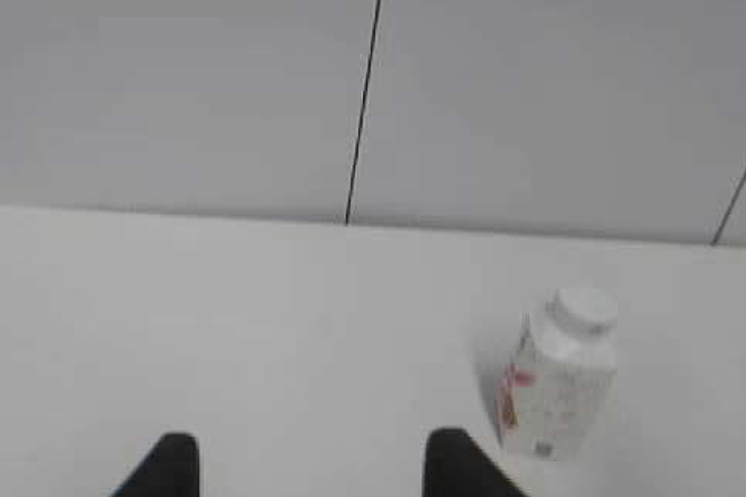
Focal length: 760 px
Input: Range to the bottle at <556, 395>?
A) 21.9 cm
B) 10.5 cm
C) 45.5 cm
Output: C
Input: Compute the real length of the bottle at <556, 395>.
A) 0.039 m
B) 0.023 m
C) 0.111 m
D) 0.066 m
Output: C
